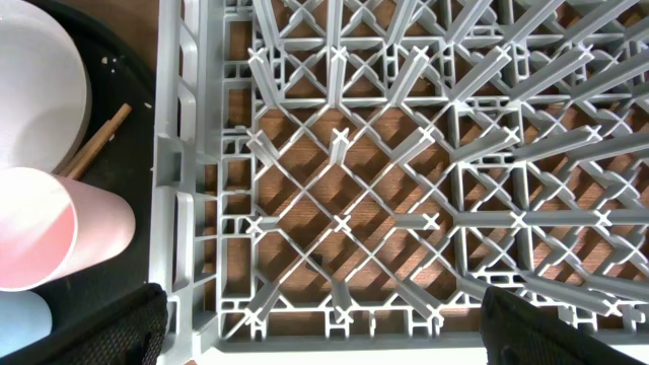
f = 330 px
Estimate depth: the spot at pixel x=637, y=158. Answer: Maybe 28.5 cm.
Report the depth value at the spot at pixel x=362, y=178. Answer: Around 28.9 cm.
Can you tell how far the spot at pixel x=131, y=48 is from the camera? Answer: Estimated at 29.0 cm.
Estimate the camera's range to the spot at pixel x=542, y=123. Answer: About 28.3 cm from the camera.
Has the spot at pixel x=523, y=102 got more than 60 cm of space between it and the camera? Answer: No
